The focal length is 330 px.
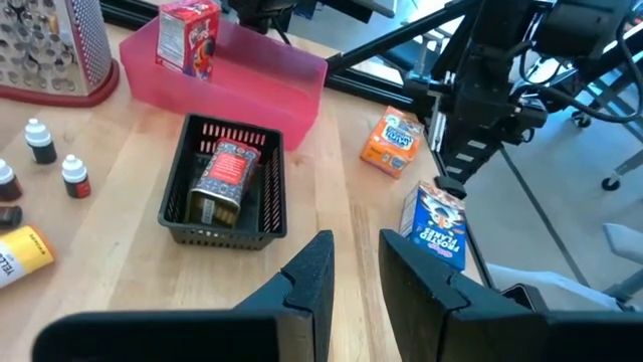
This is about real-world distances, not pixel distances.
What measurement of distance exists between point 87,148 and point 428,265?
15.62 inches

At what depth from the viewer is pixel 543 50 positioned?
34.9cm

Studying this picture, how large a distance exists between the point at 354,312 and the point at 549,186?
8.937 feet

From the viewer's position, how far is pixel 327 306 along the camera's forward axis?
0.258 ft

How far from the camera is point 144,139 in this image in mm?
384

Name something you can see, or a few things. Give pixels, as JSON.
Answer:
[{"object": "black mesh basket", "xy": [226, 186]}]

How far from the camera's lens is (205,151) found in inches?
15.43

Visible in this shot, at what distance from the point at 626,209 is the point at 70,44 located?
3.649 m

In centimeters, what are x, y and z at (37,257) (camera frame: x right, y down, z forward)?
(-21.8, 5.6, 24.5)

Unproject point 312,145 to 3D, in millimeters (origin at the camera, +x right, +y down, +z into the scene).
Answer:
(-17, -59, 490)

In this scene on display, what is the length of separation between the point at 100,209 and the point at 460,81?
0.414 metres

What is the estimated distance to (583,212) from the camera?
238.4cm

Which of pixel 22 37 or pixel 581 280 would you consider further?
pixel 581 280

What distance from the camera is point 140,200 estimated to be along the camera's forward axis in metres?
0.332

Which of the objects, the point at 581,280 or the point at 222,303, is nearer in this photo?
the point at 222,303

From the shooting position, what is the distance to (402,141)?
0.504 metres

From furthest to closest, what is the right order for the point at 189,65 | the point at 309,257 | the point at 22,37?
1. the point at 189,65
2. the point at 22,37
3. the point at 309,257

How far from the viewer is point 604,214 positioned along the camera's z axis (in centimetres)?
247.6
